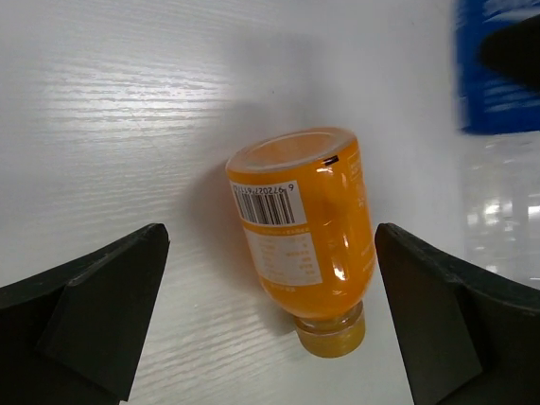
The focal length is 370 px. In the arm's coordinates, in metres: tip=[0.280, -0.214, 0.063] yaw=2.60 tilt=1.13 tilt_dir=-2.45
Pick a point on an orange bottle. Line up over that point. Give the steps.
Orange bottle: pixel (305, 231)
Going straight down, the gripper lands at: (249, 231)
Gap right in the picture ≈ 0.017 m
Gap up in the picture ≈ 0.000 m
Picture right, in the arm's axes = (cos(yaw), sin(yaw)) = (cos(2.60), sin(2.60)) = (-0.857, 0.516)
Picture up, in the arm's axes = (-sin(yaw), cos(yaw)) = (-0.516, -0.857)
Move = gap right * picture right + gap up * picture up = 0.017 * (-0.857, 0.516) + 0.000 * (-0.516, -0.857) = (-0.015, 0.009) m
Goal = tip + move = (0.280, -0.214) + (-0.015, 0.009) = (0.265, -0.205) m
Distance to move = sqrt((-0.015)^2 + 0.009^2) = 0.017 m
Lined up to begin with (within 0.02 m)? 0.017 < 0.02, so yes
